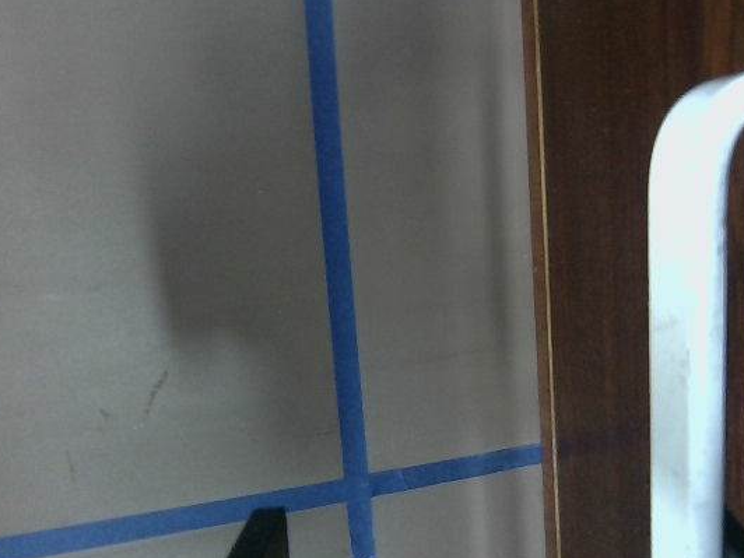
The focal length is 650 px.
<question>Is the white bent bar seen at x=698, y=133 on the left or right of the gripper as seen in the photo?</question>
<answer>Right</answer>
